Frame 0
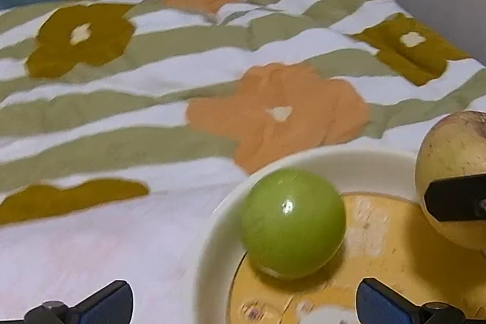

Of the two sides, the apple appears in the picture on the right.
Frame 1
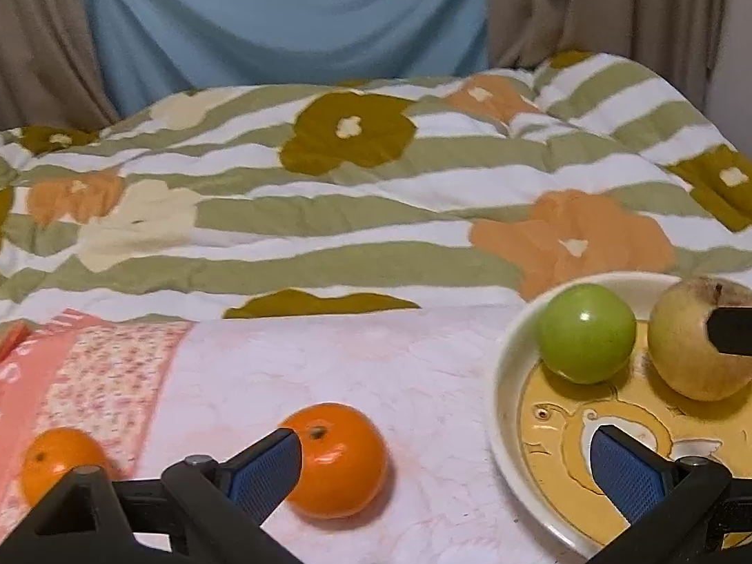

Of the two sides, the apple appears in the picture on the right.
